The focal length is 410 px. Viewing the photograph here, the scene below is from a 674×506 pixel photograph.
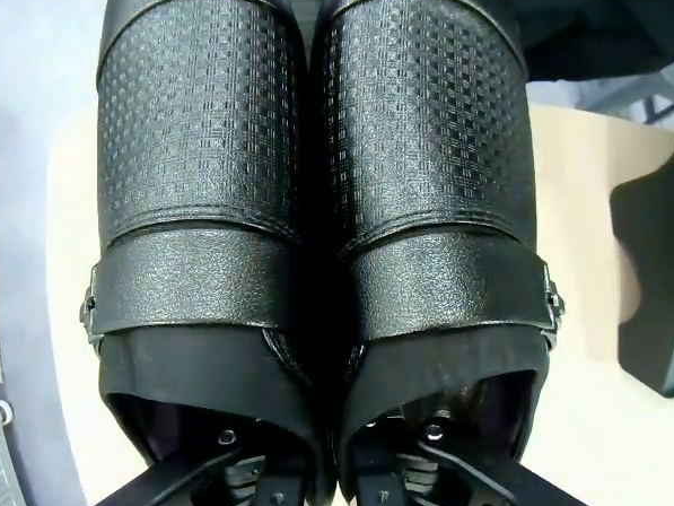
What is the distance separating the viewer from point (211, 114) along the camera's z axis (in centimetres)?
9.9

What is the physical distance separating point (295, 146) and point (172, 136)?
0.034 meters

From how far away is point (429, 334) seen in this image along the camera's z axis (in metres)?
0.093

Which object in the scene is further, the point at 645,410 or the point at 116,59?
the point at 645,410

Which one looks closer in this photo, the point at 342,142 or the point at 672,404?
the point at 342,142

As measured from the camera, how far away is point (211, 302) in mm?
87

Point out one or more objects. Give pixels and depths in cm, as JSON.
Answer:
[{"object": "shoe toes", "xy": [215, 97], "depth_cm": 10.0}]

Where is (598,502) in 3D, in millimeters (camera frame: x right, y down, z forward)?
(271, 254, 302)

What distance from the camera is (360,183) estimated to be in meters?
0.108

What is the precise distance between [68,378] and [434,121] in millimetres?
312

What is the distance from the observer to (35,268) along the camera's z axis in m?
1.105

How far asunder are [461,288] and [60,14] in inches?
69.47

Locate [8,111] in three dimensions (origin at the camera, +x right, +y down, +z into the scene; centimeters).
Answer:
(-121.0, -53.2, 109.5)

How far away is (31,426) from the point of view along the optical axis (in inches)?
42.24

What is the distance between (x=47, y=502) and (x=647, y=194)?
1.855 m

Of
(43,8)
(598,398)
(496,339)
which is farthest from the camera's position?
(43,8)

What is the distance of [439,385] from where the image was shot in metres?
0.092

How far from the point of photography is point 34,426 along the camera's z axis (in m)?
1.075
